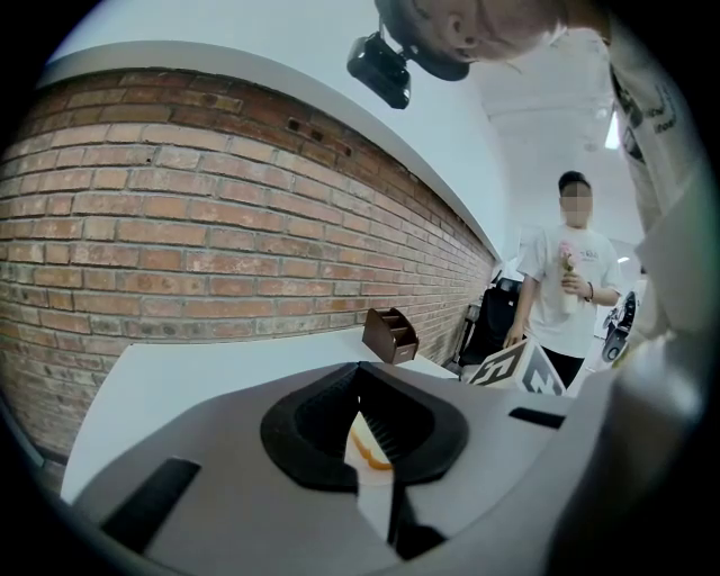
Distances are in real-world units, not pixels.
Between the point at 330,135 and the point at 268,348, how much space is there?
649mm

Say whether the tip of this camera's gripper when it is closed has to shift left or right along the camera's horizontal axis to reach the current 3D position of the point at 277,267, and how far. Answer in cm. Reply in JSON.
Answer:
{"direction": "left", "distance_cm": 22.7}

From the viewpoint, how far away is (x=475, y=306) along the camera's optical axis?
5.719ft

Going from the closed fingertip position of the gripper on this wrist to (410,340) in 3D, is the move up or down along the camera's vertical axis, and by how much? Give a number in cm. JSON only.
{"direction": "down", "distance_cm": 11.4}

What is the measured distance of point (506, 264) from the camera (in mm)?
2346

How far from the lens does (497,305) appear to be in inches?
49.76

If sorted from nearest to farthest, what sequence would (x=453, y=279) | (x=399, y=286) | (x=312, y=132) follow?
(x=312, y=132)
(x=399, y=286)
(x=453, y=279)

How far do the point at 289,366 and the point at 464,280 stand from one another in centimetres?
155.5

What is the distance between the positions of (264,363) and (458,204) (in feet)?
3.585

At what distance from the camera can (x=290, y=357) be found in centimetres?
40.1

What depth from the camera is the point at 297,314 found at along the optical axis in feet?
1.626

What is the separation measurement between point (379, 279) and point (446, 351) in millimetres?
1397

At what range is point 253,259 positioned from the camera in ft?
1.268

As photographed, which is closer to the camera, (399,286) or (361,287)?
(361,287)

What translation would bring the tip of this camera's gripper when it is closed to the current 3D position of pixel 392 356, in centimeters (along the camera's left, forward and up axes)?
(-8.1, 32.0, -13.8)

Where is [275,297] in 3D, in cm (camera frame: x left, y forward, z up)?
(23.3, 44.2, -3.6)

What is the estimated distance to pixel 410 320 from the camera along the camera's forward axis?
920mm

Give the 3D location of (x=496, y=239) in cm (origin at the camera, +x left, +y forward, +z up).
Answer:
(-154.6, 156.5, 51.3)

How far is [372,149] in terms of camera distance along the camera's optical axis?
0.521 m

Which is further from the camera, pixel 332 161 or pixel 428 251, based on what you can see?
pixel 428 251

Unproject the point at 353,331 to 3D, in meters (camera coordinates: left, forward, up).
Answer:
(0.019, 0.626, -0.177)

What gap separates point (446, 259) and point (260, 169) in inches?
43.47

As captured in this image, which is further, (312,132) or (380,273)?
(380,273)

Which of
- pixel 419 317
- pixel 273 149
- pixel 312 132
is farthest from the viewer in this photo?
pixel 419 317

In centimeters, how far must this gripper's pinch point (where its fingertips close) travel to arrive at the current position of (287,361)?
35.5

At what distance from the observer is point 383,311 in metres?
0.556

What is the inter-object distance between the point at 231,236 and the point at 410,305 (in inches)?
32.42
